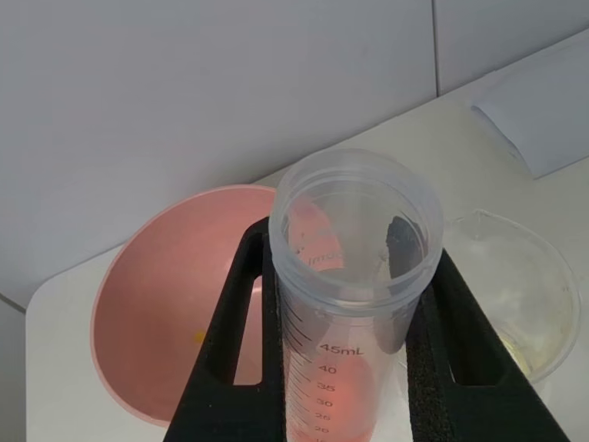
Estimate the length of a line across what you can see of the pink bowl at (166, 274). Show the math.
True span: about 13.6 cm
Edges: (114, 397), (213, 189)
Apparent span = sqrt((213 - 114)^2 + (397 - 189)^2) = 230 px
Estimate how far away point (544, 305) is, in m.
0.30
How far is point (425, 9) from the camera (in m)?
0.35
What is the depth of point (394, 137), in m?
0.40
